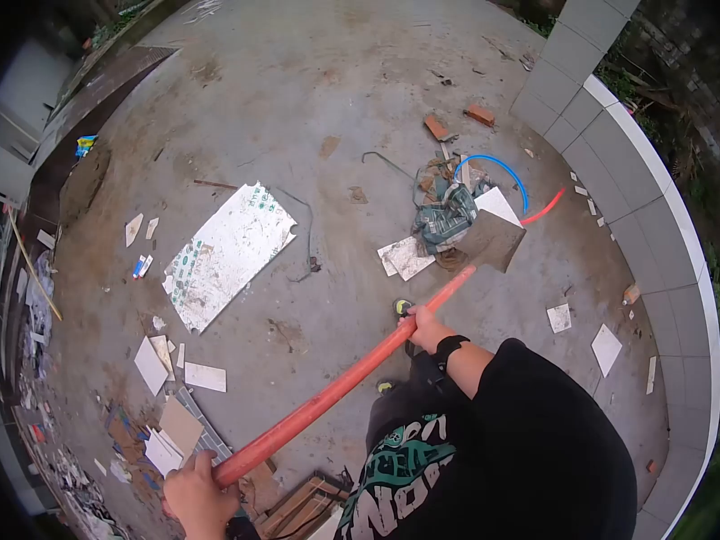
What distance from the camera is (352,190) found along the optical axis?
1.456m

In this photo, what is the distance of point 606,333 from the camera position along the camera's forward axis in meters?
1.207

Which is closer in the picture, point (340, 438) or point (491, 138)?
point (340, 438)

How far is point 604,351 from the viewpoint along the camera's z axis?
3.876ft

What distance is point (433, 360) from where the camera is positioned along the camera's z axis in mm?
452

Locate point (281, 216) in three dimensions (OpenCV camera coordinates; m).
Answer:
(-0.426, -0.287, 1.431)

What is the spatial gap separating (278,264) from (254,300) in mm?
232

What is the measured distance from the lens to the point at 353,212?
143.8 cm

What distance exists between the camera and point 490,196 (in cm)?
138.9

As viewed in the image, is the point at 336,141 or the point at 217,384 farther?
the point at 336,141

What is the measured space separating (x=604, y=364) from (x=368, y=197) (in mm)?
1842

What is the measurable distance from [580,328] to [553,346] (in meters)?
0.252

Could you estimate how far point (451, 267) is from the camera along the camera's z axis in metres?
1.347

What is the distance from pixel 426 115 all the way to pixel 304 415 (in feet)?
5.652

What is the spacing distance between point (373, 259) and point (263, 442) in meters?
1.129

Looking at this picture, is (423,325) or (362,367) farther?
(423,325)

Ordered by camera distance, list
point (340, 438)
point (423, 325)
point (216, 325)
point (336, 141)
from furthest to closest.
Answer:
point (336, 141), point (216, 325), point (340, 438), point (423, 325)

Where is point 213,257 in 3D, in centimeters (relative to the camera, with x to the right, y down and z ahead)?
(-84.4, -7.2, 142.9)

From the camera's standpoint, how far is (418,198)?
1418 mm

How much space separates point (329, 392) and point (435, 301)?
0.378 meters

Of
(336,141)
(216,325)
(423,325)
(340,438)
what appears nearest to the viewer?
(423,325)

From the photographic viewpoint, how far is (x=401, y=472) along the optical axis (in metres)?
0.280

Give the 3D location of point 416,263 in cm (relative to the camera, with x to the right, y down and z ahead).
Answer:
(28.1, -3.0, 134.5)
